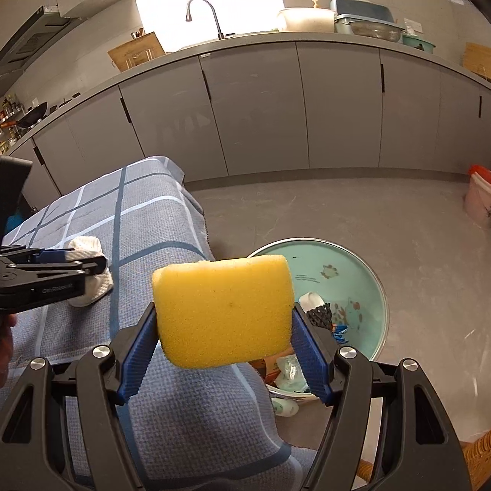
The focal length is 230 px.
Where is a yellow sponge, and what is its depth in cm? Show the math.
Position in the image: (224, 309)
Edges: (156, 320), (294, 304)
Apparent size = √((294 − 156)² + (320 − 304)²) = 139 px
Physical size ≈ 6.5 cm
Depth = focal length × physical size ÷ apparent size = 230 × 6.5 ÷ 139 = 10.8 cm
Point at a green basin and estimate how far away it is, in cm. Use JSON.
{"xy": [369, 279], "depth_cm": 27.0}
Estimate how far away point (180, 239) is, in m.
0.24
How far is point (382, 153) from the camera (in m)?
0.94
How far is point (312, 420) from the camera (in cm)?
41.8
